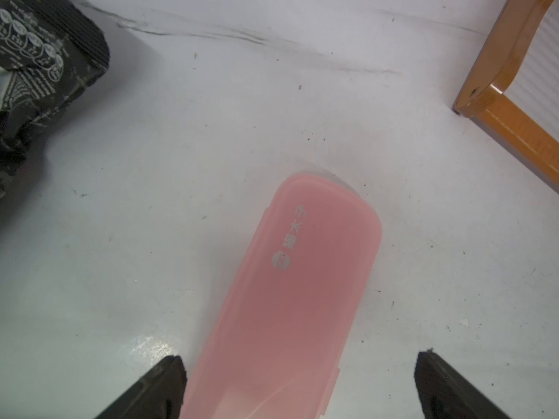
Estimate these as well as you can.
The distance separating the pink case near x=262, y=382 from the fingertips is 7 cm.
Your fingertips get to the black foil packet near x=15, y=56 if you move the hand 14 cm left, 10 cm up and 8 cm forward.
